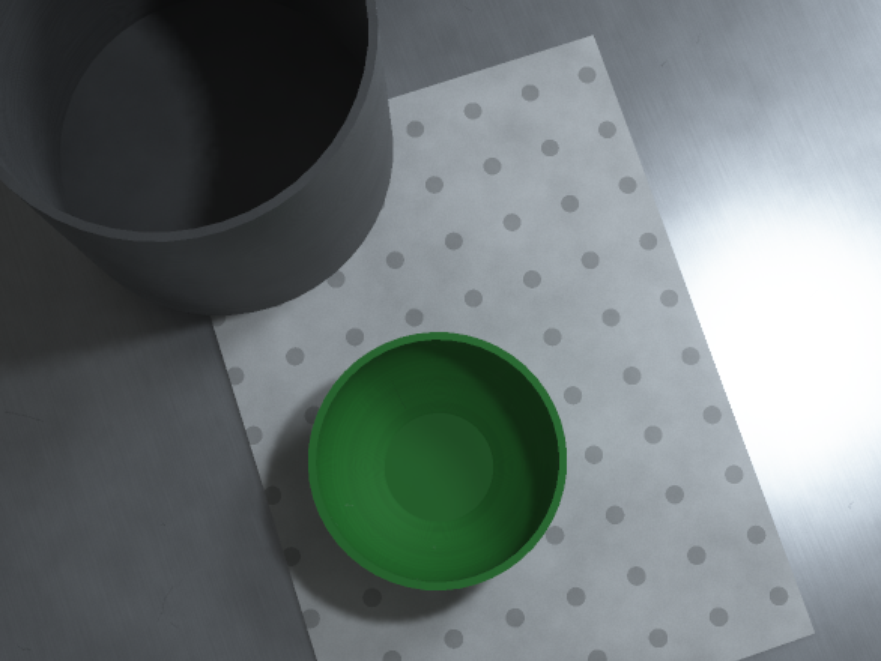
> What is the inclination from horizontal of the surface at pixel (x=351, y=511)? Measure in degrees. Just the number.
50
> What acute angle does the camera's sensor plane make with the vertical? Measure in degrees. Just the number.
79
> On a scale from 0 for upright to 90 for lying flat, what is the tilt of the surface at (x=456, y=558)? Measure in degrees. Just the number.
43
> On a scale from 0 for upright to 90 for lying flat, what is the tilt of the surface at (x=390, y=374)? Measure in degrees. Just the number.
36
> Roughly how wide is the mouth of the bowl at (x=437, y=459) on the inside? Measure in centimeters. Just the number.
12.0
